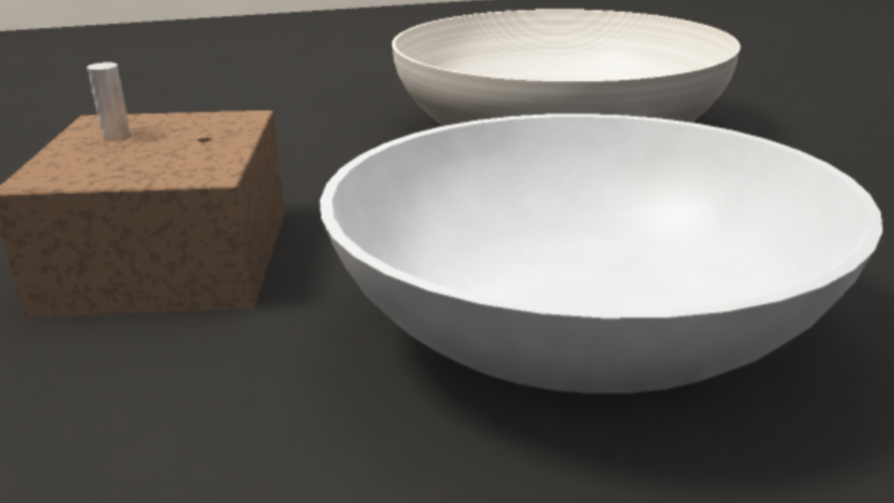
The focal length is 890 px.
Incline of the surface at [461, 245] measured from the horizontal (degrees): 39
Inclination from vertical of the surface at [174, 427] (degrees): 90
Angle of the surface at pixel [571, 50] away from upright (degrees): 33
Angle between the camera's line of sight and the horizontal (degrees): 24
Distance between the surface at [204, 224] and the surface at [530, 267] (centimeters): 10.3
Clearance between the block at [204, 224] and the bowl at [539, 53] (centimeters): 7.5
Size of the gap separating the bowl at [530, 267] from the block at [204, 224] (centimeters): 2.9
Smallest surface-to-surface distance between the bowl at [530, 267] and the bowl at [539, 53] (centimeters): 4.2
